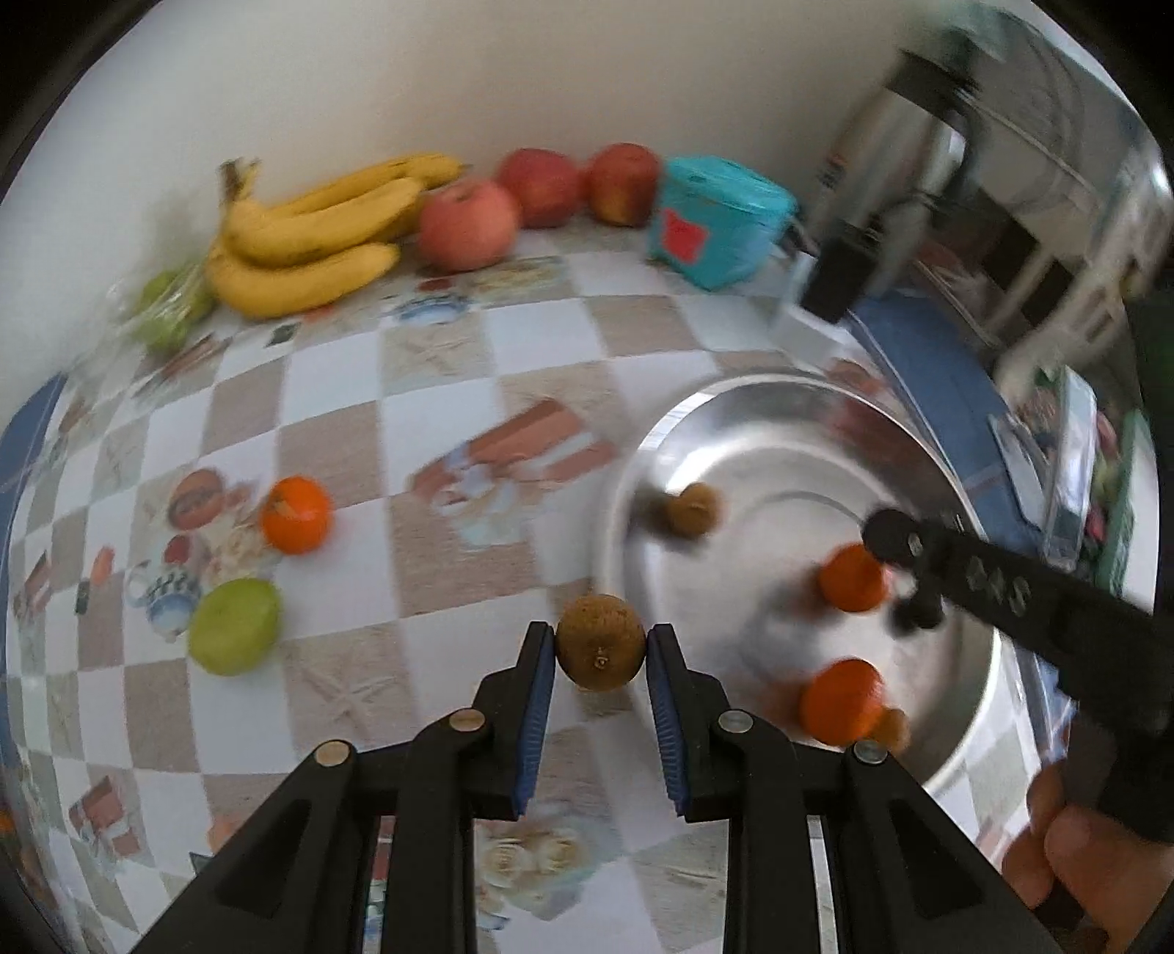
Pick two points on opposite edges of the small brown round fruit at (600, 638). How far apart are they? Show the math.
True span ≈ 2.6 cm
Edge pixels: (600, 594), (600, 690)
Span in the image = 690 - 594 = 96 px
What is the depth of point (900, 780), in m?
0.052
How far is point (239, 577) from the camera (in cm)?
17.8
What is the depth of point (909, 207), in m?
0.264
